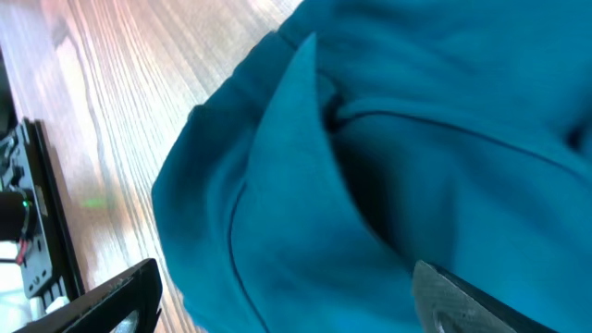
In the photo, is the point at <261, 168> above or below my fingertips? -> above
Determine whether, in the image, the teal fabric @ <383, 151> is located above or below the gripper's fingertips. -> above
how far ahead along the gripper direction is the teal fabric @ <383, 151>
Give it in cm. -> approx. 9 centimetres
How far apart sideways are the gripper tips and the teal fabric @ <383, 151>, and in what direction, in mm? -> 51 millimetres to the right
